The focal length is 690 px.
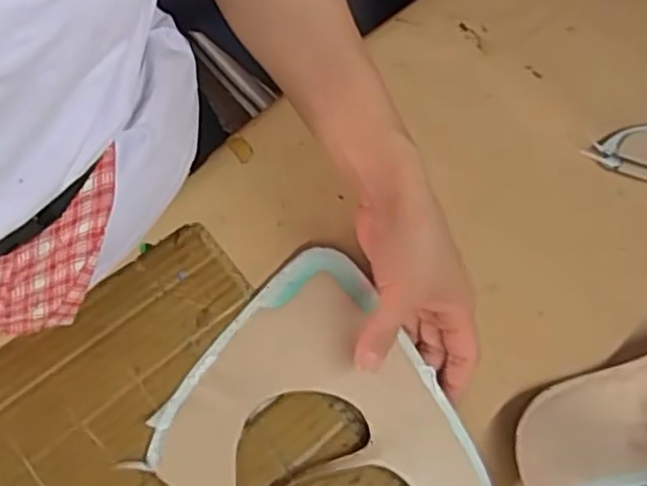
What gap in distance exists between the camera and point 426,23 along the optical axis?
613 millimetres

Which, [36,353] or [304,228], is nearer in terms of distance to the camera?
[36,353]

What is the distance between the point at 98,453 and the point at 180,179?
17.6cm

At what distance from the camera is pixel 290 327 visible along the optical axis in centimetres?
47.2

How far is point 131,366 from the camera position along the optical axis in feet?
1.468

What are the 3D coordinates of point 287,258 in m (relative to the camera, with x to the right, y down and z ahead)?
(-0.028, 0.008, 0.494)

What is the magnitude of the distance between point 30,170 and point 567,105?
1.465 feet

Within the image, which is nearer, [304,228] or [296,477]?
[296,477]

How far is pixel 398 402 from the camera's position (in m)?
0.456

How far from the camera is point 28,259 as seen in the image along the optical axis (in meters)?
0.359

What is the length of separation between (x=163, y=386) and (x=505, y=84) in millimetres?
373

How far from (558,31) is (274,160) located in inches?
11.42

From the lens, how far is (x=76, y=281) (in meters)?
0.386

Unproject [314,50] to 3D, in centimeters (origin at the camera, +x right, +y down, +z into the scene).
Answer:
(-0.7, -11.8, 40.6)

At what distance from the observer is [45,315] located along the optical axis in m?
0.391

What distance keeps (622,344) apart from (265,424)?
25.5 centimetres

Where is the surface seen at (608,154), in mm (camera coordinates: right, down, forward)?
(222, -75, 568)

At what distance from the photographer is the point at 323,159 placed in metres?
0.528

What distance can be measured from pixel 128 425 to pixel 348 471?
5.48 inches

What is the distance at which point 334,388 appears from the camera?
1.502ft
